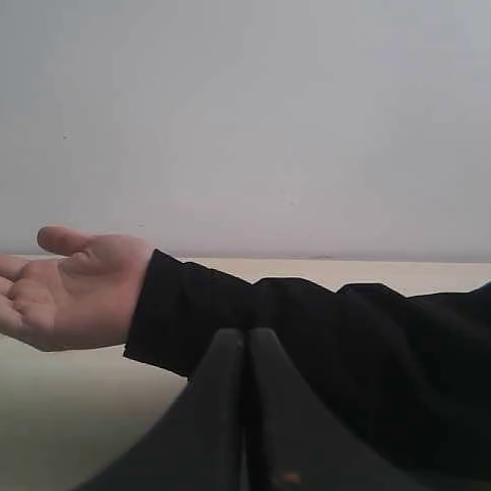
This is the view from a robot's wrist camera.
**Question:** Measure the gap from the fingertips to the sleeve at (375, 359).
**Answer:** The sleeve at (375, 359) lies roughly 8 inches from the fingertips.

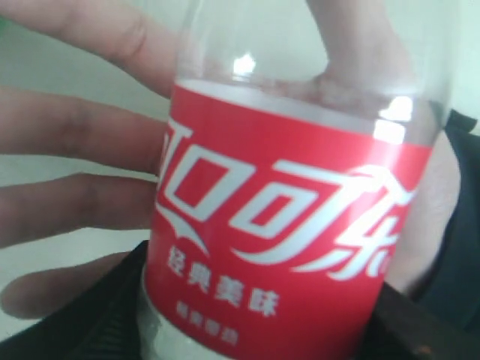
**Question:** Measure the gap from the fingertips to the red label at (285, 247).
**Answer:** The red label at (285, 247) lies roughly 2 inches from the fingertips.

